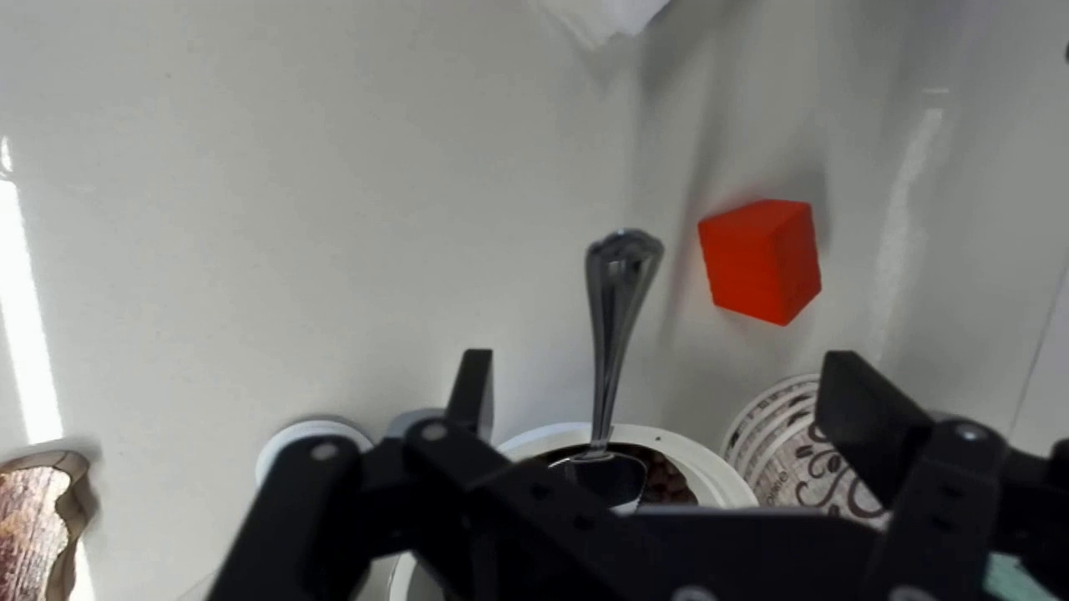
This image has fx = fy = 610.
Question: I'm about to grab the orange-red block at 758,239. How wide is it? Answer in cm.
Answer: 4.3 centimetres

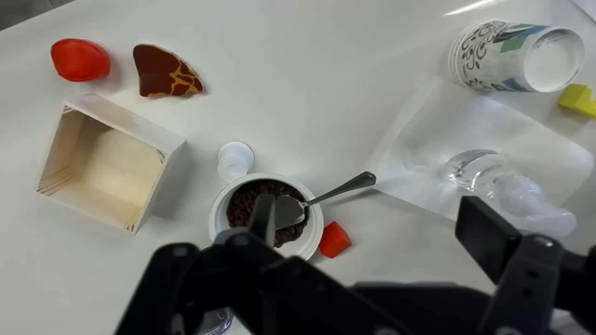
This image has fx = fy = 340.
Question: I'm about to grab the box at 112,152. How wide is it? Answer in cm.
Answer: 13.9 centimetres

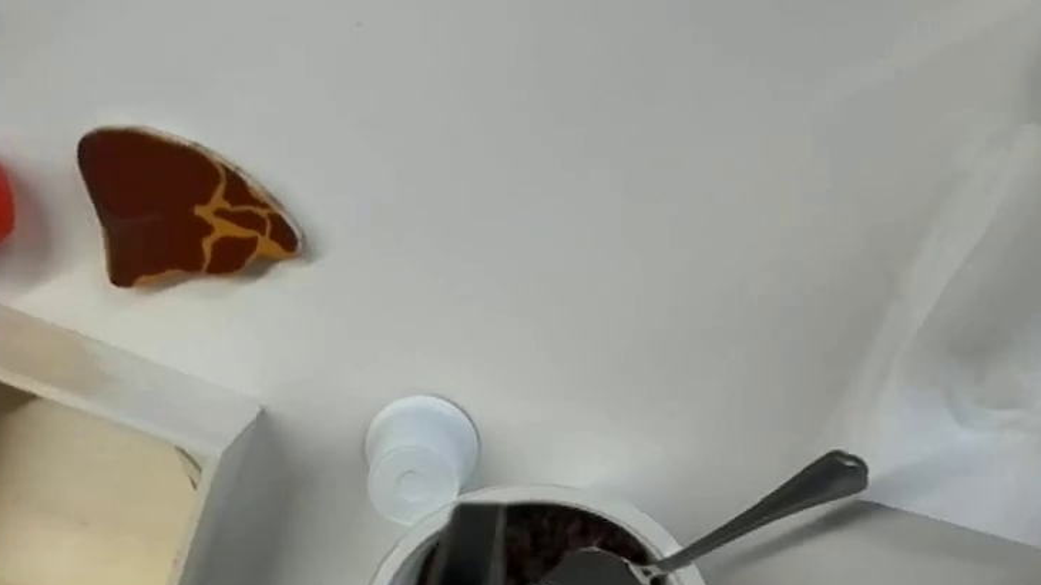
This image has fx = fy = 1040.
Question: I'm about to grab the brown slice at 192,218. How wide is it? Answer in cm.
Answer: 7.0 centimetres

